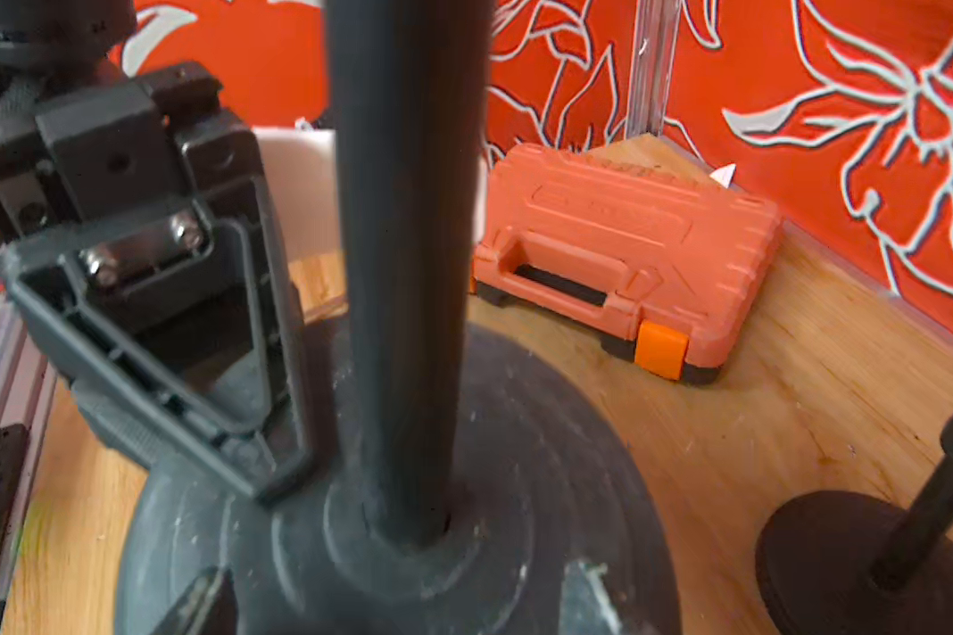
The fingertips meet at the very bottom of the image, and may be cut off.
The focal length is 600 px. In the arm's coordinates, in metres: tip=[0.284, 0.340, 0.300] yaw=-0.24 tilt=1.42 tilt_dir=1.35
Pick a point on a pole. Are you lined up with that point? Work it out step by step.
Pole: at (397, 152)
Going straight down, the gripper lands at: (405, 598)
Gap right in the image ~ 0.006 m
Gap up in the image ~ 0.002 m
Image right, in the arm's axes = (cos(yaw), sin(yaw)) = (cos(-0.24), sin(-0.24)) = (0.971, -0.238)
Image up, in the arm's axes = (-sin(yaw), cos(yaw)) = (0.238, 0.971)
Move = gap right * image right + gap up * image up = 0.006 * (0.971, -0.238) + 0.002 * (0.238, 0.971) = (0.006, 0.001) m
New position = tip + move = (0.284, 0.340) + (0.006, 0.001) = (0.290, 0.341) m
Distance to move = sqrt(0.006**2 + 0.001**2) = 0.006 m
Lined up (within 0.02 m)? 0.006 < 0.02, so yes
